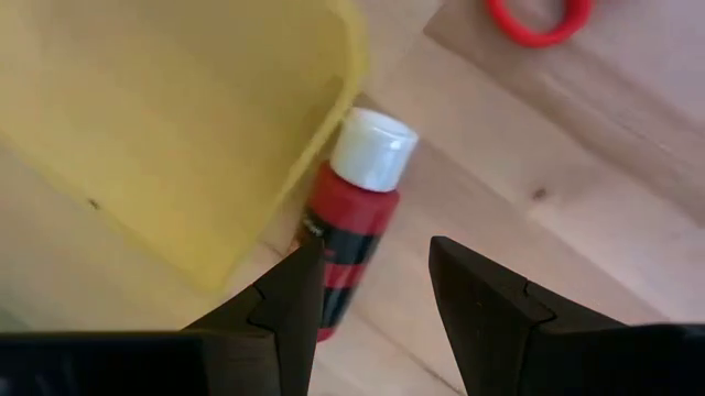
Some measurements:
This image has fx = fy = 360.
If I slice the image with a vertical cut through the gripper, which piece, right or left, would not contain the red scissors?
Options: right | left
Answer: left
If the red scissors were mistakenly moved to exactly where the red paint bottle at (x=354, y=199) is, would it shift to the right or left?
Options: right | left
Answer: left
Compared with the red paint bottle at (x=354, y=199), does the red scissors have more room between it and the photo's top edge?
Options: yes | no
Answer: no
